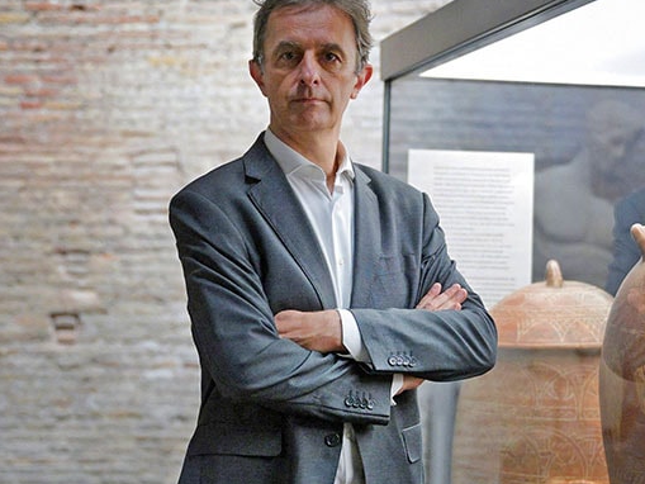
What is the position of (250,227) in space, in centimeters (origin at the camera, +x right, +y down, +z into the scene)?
(-12, -2, 227)

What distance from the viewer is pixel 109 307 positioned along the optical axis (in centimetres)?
667

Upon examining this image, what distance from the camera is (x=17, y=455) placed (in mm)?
6614

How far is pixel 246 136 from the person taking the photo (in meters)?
6.71

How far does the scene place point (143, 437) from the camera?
261 inches

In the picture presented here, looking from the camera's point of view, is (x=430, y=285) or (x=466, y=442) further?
(x=466, y=442)

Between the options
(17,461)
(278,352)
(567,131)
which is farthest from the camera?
(17,461)

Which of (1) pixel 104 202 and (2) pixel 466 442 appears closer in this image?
(2) pixel 466 442

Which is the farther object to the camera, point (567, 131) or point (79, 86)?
point (79, 86)

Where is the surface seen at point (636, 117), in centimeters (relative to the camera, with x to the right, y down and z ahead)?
(61, -24, 266)

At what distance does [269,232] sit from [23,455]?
4690 mm

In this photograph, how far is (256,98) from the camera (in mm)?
6748

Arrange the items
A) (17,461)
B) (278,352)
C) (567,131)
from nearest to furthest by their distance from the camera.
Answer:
(278,352), (567,131), (17,461)

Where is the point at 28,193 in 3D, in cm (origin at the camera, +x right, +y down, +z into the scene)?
(-145, -24, 667)

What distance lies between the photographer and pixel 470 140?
11.3 ft

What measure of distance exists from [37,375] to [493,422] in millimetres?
3783

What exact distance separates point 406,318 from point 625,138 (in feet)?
2.33

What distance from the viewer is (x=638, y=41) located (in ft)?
8.68

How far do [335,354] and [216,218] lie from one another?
0.98 ft

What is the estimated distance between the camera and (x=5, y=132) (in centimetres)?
668

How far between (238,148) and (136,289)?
86cm

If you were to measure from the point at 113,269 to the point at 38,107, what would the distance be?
2.89ft

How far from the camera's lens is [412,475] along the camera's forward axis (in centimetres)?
227
